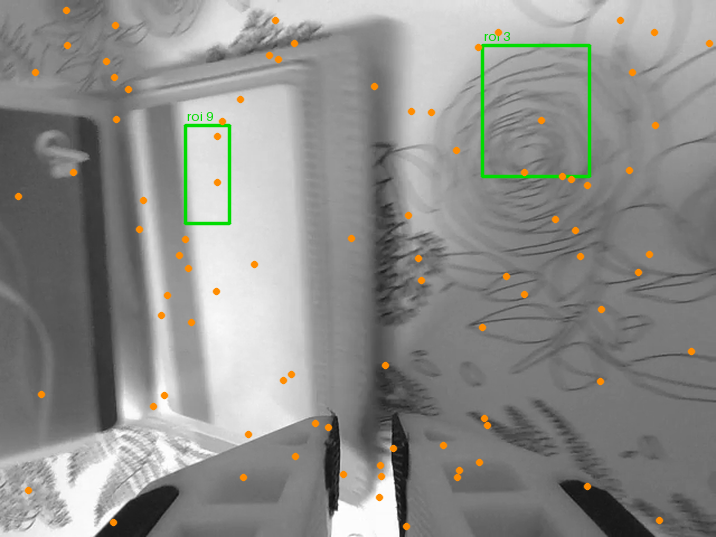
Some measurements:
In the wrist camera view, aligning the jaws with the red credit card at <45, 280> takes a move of 76 millimeters to the left and 26 millimeters up.
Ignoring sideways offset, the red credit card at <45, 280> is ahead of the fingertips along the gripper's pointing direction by 23 millimeters.
